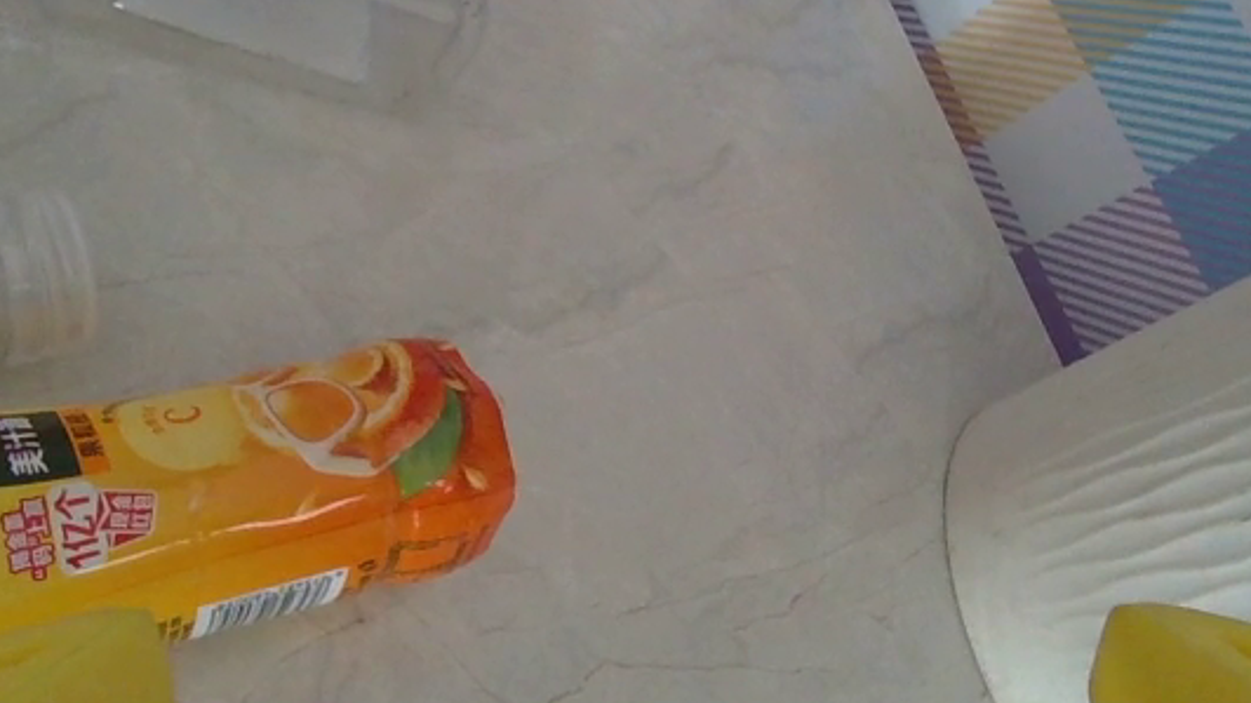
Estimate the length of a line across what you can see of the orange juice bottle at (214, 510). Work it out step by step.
Real size ≈ 5.2 cm
Edges: (195, 389), (233, 623)
Size in the image = sqrt((233 - 195)^2 + (623 - 389)^2) = 237 px
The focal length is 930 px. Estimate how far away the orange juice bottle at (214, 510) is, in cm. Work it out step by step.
Depth = focal length * real size / size in the image = 930 * 5.2 / 237 = 20.4 cm
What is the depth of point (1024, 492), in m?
0.401
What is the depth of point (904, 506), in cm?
42.1
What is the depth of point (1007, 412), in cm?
45.3
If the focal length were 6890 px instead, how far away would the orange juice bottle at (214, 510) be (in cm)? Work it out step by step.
Depth = focal length * real size / size in the image = 6890 * 5.2 / 237 = 151.2 cm
